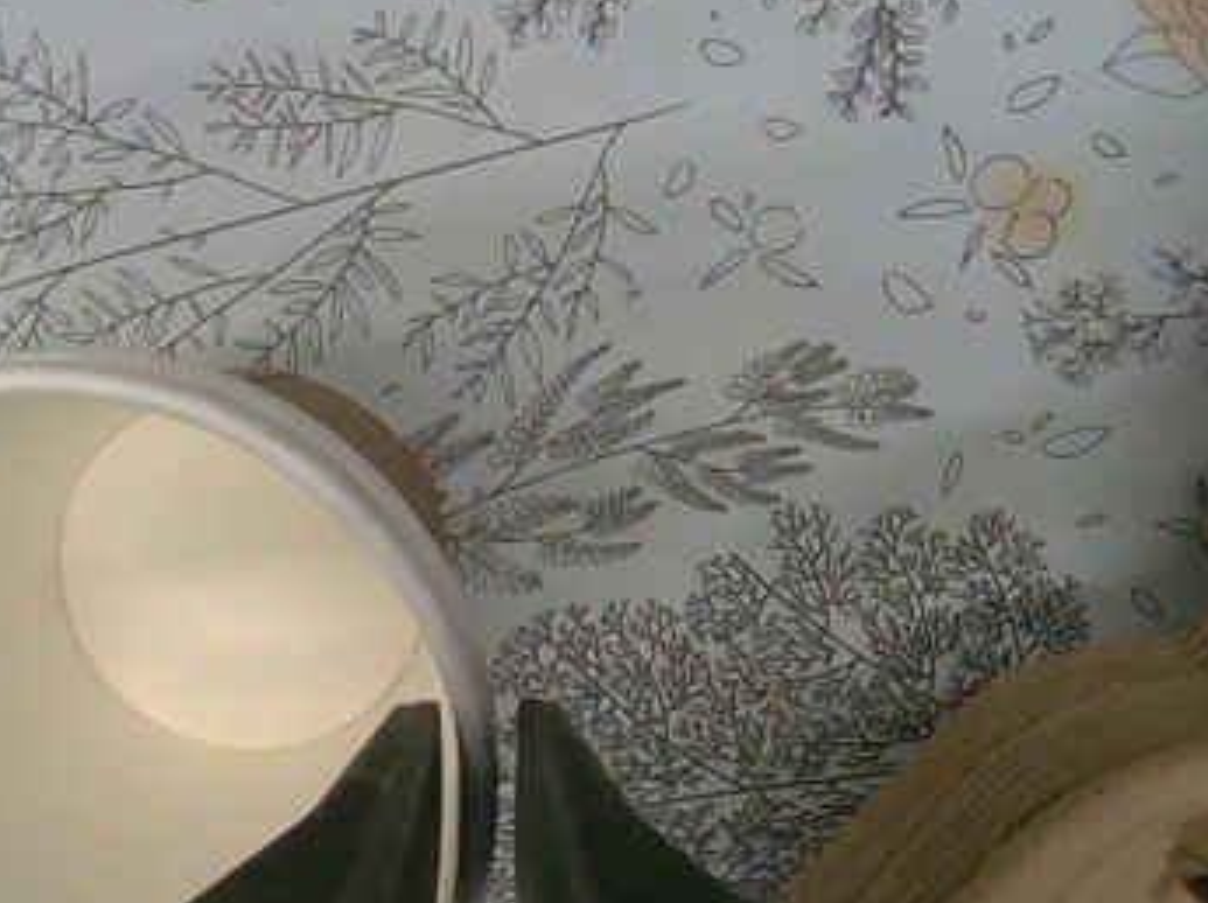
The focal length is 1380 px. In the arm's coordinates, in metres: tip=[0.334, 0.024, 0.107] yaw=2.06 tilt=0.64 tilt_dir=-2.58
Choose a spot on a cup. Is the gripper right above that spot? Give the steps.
Cup: pixel (40, 638)
Spot straight below the gripper: (475, 734)
Gap right in the image ≈ -0.071 m
Gap up in the image ≈ -0.008 m (as if seen from straight overhead; perspective puts the point's pixel above the landing spot)
Image right, in the arm's axes = (cos(yaw), sin(yaw)) = (cos(2.06), sin(2.06)) = (-0.470, 0.883)
Image up, in the arm's axes = (-sin(yaw), cos(yaw)) = (-0.883, -0.470)
Move = gap right × image right + gap up × image up = -0.071 × (-0.470, 0.883) + (-0.008) × (-0.883, -0.470) = (0.040, -0.059) m
Goal = tip + move = (0.334, 0.024) + (0.040, -0.059) = (0.374, -0.035) m
Distance to move = √(0.040² + (-0.059)²) = 0.071 m
Lined up (within 0.02 m)? 0.071 ≥ 0.02, so no
